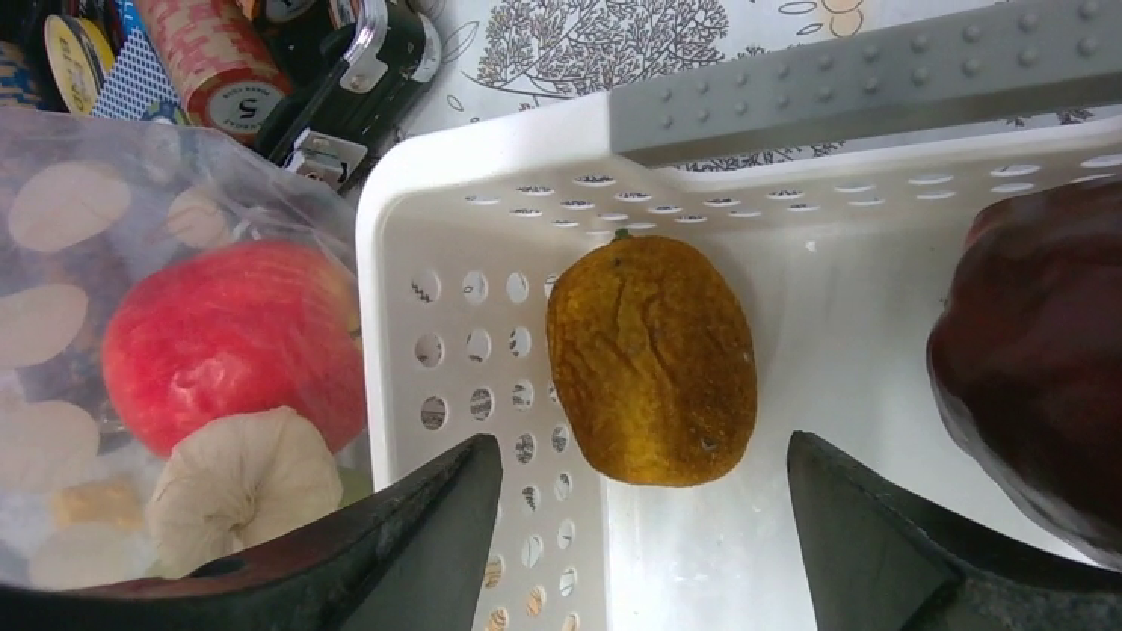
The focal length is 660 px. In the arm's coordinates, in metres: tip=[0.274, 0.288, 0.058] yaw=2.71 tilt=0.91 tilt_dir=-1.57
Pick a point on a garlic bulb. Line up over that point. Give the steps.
Garlic bulb: at (251, 483)
Going straight down, the gripper lands at: (658, 444)
Error right in the picture ≈ -0.098 m
Error up in the picture ≈ -0.013 m
Picture right, in the arm's axes = (cos(yaw), sin(yaw)) = (cos(2.71), sin(2.71)) = (-0.908, 0.418)
Picture up, in the arm's axes = (-sin(yaw), cos(yaw)) = (-0.418, -0.908)
Move = error right · picture right + error up · picture up = -0.098 · (-0.908, 0.418) + (-0.013) · (-0.418, -0.908) = (0.094, -0.029) m
Goal = tip + move = (0.274, 0.288) + (0.094, -0.029) = (0.368, 0.259) m
Distance to move = √(0.094² + (-0.029)²) = 0.098 m
Lined up before moving (within 0.02 m)? 0.098 ≥ 0.02, so no
